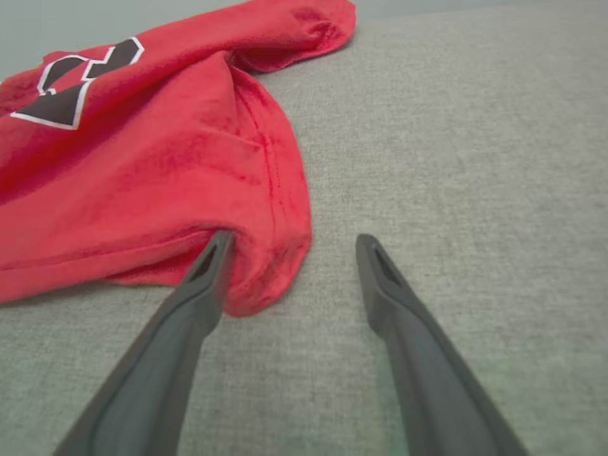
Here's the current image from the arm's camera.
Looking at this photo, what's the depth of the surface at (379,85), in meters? About 0.179 m.
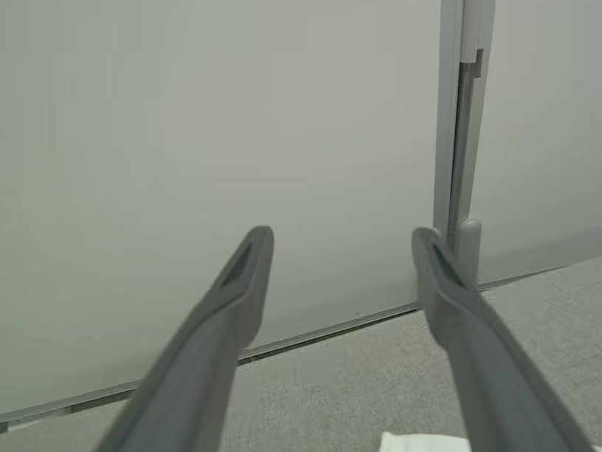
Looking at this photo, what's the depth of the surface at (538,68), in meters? About 0.425 m.
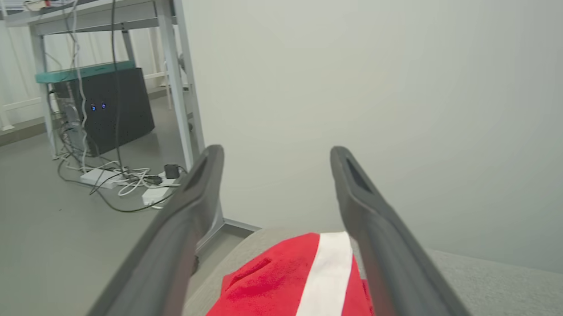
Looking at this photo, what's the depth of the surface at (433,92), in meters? About 0.511 m.
